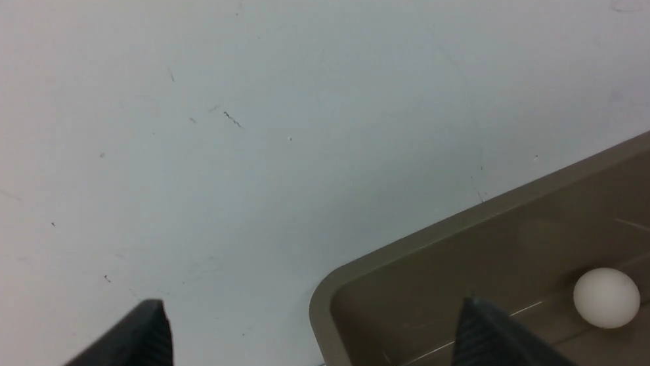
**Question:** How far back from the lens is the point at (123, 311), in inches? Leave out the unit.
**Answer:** 12.3

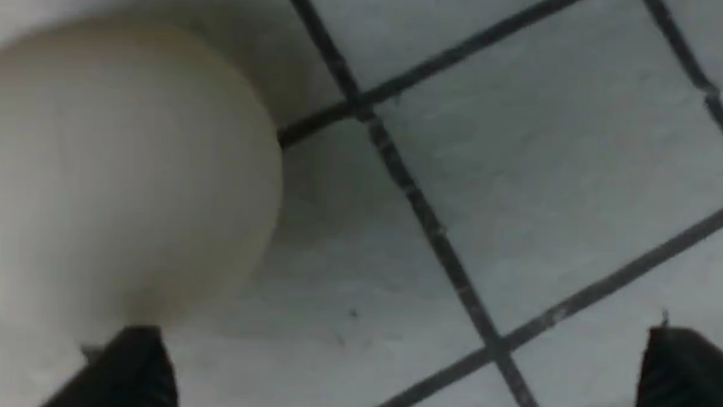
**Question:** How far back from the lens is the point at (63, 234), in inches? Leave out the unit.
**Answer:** 5.3

